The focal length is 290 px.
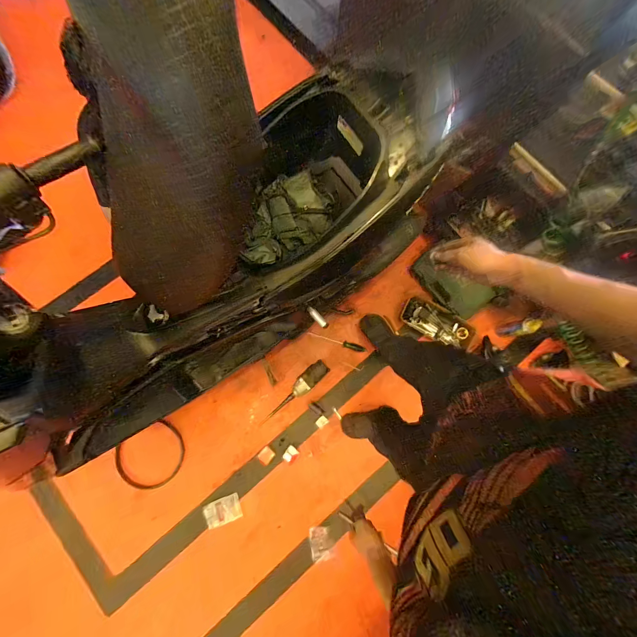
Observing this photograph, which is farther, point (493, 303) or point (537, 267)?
point (493, 303)

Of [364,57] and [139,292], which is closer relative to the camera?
[364,57]

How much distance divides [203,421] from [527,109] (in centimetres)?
172.7

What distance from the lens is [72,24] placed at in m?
0.636

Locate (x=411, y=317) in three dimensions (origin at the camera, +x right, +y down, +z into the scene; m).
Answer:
(0.452, -0.006, 1.390)

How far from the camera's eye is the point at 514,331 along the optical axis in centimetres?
127.1

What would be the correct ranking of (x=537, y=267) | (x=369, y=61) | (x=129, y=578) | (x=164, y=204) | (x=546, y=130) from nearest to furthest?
(x=537, y=267)
(x=369, y=61)
(x=164, y=204)
(x=546, y=130)
(x=129, y=578)

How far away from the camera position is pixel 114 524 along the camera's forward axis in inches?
46.24

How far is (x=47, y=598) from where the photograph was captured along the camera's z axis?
0.888 metres

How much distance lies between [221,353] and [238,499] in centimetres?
69.2

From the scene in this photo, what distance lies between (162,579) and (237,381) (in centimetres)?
83.3

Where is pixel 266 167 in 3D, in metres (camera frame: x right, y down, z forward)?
(-0.153, -0.443, 0.839)

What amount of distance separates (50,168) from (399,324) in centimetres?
127.6

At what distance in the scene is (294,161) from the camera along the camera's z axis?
0.833m

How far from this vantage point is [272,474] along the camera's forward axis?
1290mm

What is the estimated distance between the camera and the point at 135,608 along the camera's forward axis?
1.153 m

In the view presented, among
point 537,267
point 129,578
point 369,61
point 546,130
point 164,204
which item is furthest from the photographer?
point 129,578

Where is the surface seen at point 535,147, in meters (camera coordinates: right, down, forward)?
(0.735, -0.579, 0.972)

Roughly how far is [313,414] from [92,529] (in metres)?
0.981

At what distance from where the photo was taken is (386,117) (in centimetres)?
68.8

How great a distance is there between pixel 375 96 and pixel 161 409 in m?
1.111

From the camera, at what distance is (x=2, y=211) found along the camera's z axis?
1.378ft

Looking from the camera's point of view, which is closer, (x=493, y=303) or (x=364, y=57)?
(x=364, y=57)
